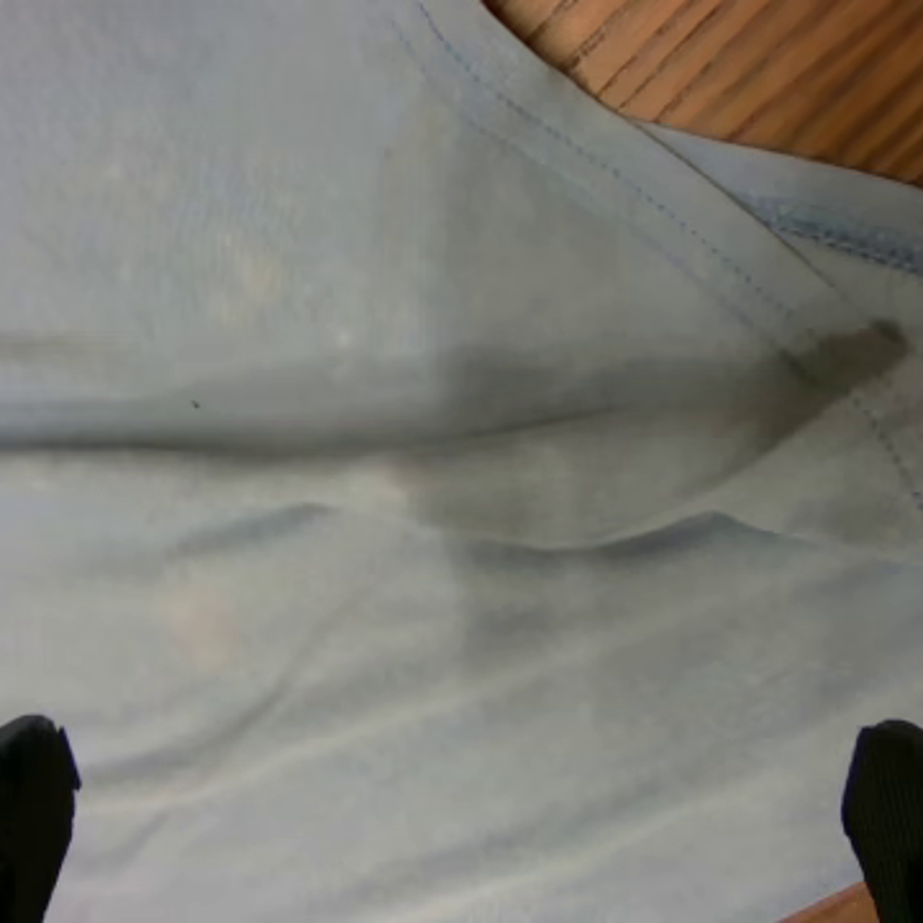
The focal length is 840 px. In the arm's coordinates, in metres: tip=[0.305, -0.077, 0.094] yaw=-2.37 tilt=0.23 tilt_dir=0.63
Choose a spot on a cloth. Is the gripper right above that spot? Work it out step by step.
Cloth: at (429, 439)
Going straight down, the gripper lands at: (562, 447)
Gap right in the picture ~ -0.032 m
Gap up in the picture ~ -0.003 m
Picture right, in the arm's axes = (cos(yaw), sin(yaw)) = (cos(-2.37), sin(-2.37)) = (-0.717, -0.697)
Picture up, in the arm's axes = (-sin(yaw), cos(yaw)) = (0.697, -0.717)
Move = gap right * picture right + gap up * picture up = -0.032 * (-0.717, -0.697) + (-0.003) * (0.697, -0.717) = (0.021, 0.024) m
New position = tip + move = (0.305, -0.077) + (0.021, 0.024) = (0.326, -0.053) m
Length of the move = sqrt(0.021**2 + 0.024**2) = 0.032 m
Lined up (within 0.02 m)? 0.032 >= 0.02, so no
